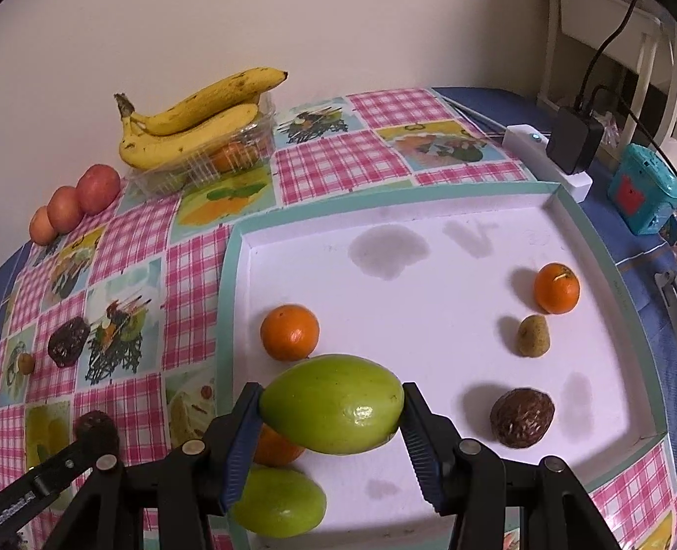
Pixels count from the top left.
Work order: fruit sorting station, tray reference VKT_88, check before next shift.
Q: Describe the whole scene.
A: A black gripper holds a green fruit above a white tray with a pale green rim, which has several other fruits in it. The tray sits on a table with a pink checked, fruit-patterned cloth, where more fruit and a clear plastic container with bananas on top are set out. A white power strip with a black plug lies on a blue cloth at the upper right.
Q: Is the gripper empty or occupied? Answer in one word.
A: Occupied
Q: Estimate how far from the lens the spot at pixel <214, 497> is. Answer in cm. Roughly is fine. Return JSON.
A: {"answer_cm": 5}
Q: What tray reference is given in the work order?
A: The tray reference is VKT_88.
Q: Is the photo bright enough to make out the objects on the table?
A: Yes, the scene is lit well enough to see the objects on the table clearly.
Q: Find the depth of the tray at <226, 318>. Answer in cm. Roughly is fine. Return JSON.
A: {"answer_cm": 19}
